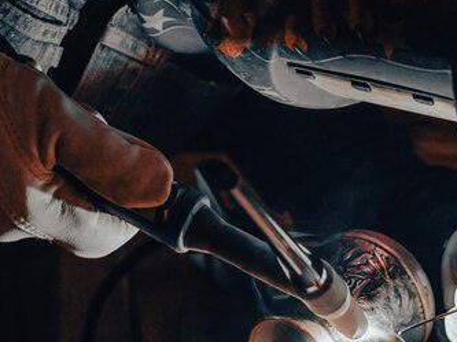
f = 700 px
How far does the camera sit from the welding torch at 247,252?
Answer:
~17.9 inches
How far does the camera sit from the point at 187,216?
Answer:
~18.3 inches
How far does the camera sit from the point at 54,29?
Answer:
~22.4 inches
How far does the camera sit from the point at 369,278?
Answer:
~23.2 inches
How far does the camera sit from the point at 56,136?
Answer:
~19.2 inches
